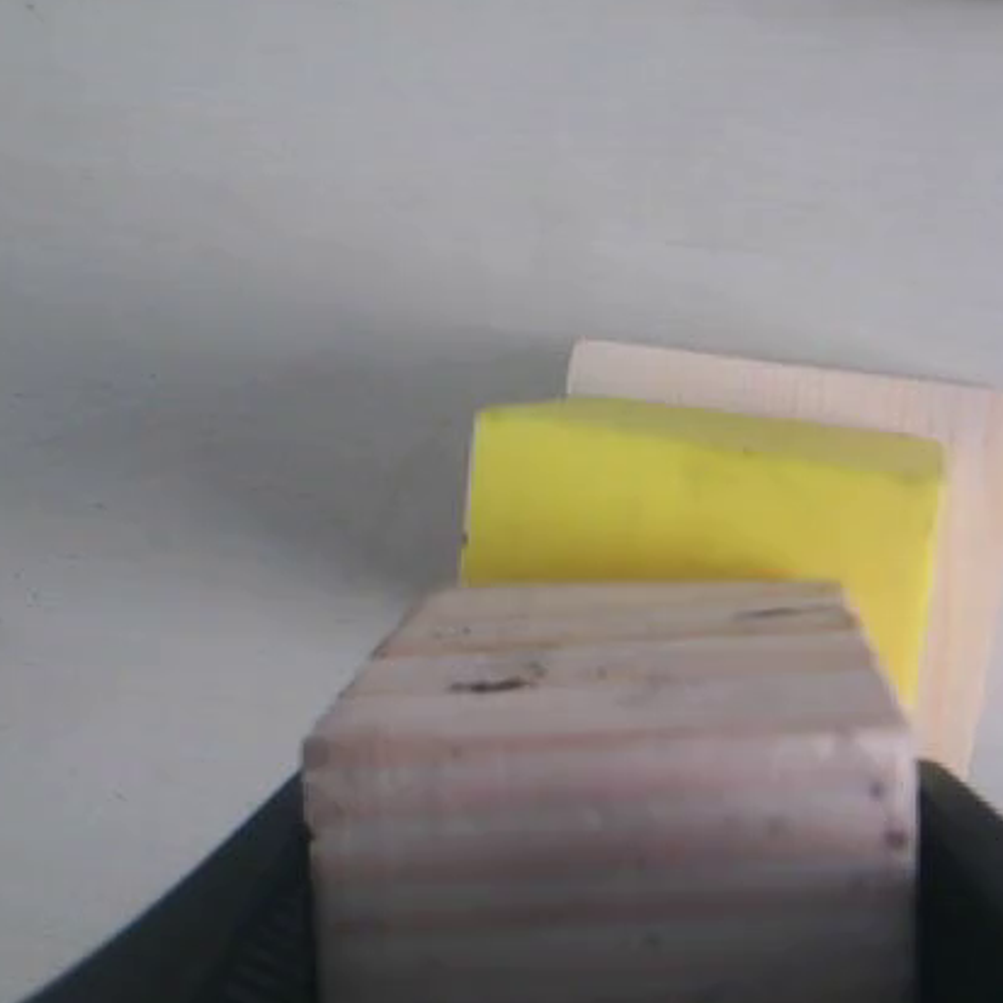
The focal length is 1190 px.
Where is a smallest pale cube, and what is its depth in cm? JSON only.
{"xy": [610, 812], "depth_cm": 9.0}
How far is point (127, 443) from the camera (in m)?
0.34
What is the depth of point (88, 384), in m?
0.34
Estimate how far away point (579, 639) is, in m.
0.11
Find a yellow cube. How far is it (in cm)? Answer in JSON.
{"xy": [593, 489], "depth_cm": 15.2}
